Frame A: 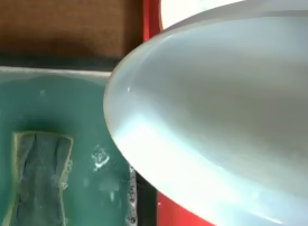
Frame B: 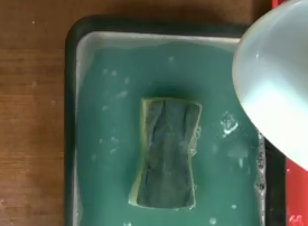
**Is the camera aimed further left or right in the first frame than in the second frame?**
Right

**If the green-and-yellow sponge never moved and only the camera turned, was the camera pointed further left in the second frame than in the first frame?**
Yes

